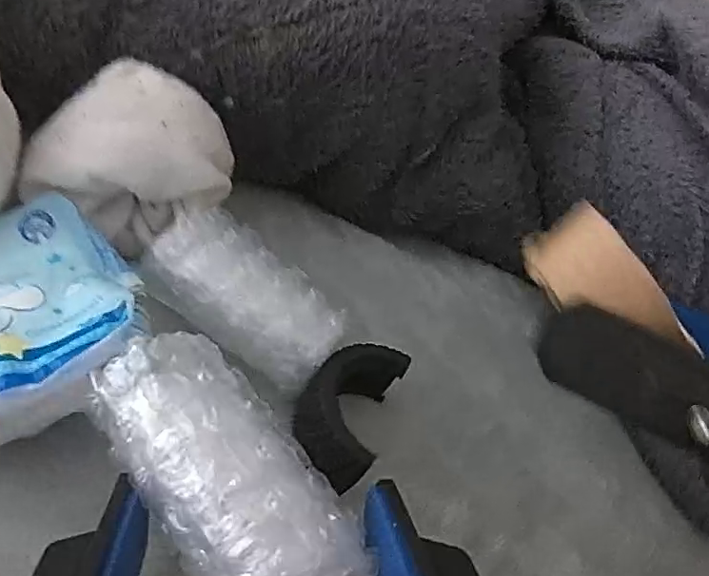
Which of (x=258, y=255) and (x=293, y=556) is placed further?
(x=258, y=255)

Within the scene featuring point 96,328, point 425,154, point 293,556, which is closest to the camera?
point 293,556

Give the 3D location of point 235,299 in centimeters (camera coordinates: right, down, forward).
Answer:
(-3.3, 0.3, 16.0)

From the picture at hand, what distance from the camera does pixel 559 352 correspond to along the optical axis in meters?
0.112

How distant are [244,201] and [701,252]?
0.664 feet

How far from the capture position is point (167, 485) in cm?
9.6

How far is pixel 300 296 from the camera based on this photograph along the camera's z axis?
169 mm

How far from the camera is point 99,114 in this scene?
0.504 ft

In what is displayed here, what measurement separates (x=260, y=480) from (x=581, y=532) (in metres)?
0.153

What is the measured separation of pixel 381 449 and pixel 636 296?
0.096 metres

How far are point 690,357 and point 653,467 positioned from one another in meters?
0.182

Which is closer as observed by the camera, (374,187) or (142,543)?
(142,543)

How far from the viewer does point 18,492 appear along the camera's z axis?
11.2 centimetres

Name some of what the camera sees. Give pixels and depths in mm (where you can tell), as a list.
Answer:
- core [592, 271]: 114 mm
- black C-shaped ring [342, 412]
- blue tissue pack [17, 333]: 114 mm
- bubble-wrap roll [231, 485]: 97 mm

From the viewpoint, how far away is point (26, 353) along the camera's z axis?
0.112 meters

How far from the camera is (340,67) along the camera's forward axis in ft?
0.643

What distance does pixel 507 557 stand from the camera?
0.170 metres

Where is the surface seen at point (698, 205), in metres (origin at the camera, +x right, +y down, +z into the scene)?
(0.158, -0.040, 0.233)
